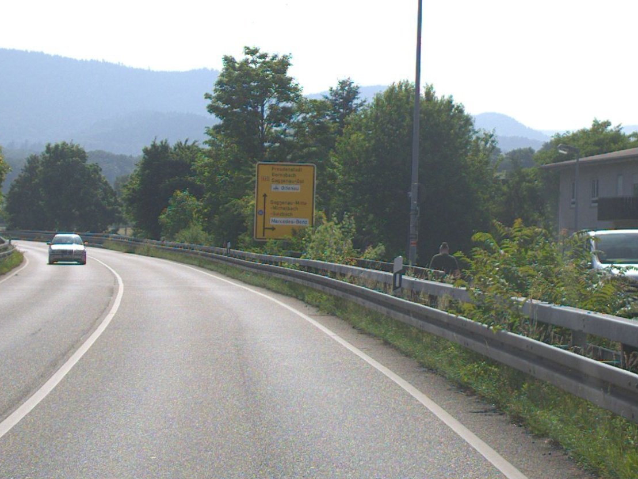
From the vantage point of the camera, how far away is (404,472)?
12.4 meters

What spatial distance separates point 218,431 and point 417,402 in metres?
2.90

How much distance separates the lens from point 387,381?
19.9 metres

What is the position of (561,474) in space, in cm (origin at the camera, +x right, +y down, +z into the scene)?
(152, 146, 1240)

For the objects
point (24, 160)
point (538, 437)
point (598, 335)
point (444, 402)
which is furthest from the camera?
point (24, 160)

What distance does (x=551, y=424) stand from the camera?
14.9m

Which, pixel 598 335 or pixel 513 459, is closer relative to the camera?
pixel 513 459

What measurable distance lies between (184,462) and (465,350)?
8037mm

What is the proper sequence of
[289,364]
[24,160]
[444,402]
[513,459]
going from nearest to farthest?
1. [513,459]
2. [444,402]
3. [289,364]
4. [24,160]

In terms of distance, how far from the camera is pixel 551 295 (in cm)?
1778

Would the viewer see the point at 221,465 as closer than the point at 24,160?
Yes

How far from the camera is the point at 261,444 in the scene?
14000 mm

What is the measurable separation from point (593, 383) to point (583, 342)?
2780 mm

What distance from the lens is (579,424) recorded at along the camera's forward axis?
549 inches

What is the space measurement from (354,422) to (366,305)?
1999 cm

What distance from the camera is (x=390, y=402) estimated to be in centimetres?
1742

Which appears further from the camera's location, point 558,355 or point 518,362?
point 518,362

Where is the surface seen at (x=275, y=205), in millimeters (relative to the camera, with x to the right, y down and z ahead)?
(-1681, -1324, 76565)

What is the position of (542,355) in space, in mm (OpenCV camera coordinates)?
(1853, 956, 16353)

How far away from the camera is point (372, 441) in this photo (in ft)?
46.9

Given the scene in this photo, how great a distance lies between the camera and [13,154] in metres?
74.2

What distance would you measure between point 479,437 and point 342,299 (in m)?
23.1

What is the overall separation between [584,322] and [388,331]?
13.3 metres
